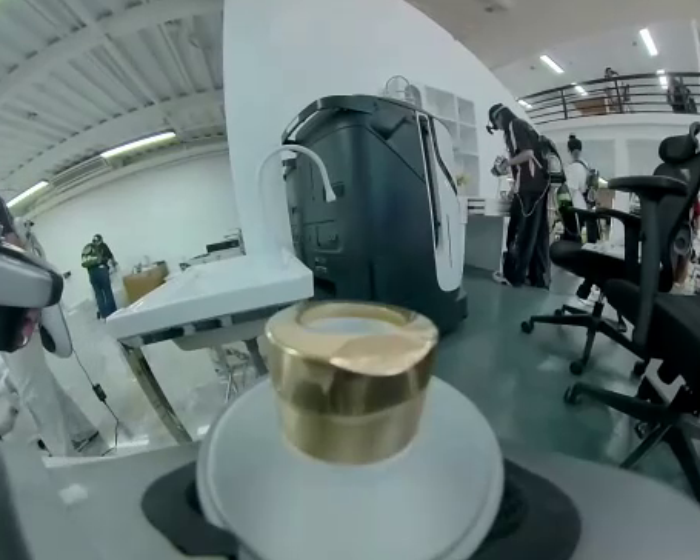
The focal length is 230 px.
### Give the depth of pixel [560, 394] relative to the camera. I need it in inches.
24.2 inches

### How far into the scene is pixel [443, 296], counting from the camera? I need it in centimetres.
100.4 centimetres

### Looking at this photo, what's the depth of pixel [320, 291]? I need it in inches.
41.3 inches

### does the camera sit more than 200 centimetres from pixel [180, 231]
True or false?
True

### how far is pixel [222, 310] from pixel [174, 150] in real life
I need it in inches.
175.7 inches

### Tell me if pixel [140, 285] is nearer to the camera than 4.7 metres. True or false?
True

